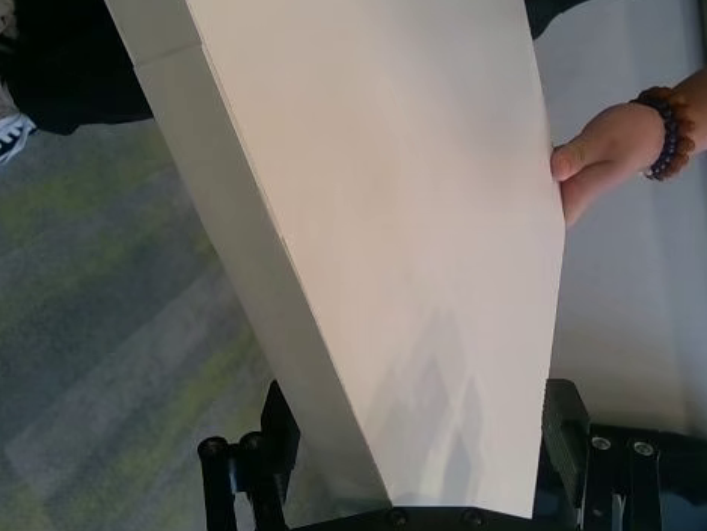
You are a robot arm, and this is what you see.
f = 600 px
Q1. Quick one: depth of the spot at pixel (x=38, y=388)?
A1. 901 millimetres

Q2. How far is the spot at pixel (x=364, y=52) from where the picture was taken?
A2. 147 millimetres

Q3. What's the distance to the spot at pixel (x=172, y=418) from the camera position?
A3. 1124 millimetres

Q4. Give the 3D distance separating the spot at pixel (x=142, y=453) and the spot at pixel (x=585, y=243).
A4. 1031 millimetres

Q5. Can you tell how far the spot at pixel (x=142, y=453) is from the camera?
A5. 1054 millimetres

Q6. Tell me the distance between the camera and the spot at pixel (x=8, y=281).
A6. 874 millimetres

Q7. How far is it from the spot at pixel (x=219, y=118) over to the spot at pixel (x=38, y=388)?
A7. 935 millimetres

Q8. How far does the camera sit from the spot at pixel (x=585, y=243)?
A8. 1370 millimetres

